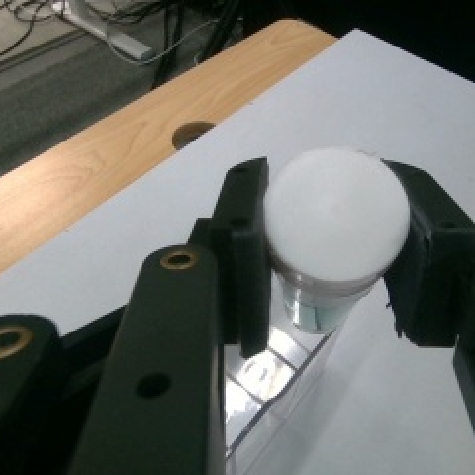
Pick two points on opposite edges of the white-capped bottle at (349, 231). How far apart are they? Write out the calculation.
True span ≈ 3.1 cm
Endpoints: (272, 255), (410, 214)
Span in pixels = √((410 - 272)² + (255 - 214)²) = 144 px
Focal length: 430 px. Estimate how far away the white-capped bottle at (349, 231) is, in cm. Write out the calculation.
Depth = focal length × true span / span in pixels = 430 × 3.1 / 144 = 9.3 cm
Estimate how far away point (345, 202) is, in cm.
9.5
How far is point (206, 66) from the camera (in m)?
0.460
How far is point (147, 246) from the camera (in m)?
0.296
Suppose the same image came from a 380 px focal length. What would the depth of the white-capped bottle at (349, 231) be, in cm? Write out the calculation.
Depth = focal length × true span / span in pixels = 380 × 3.1 / 144 = 8.2 cm
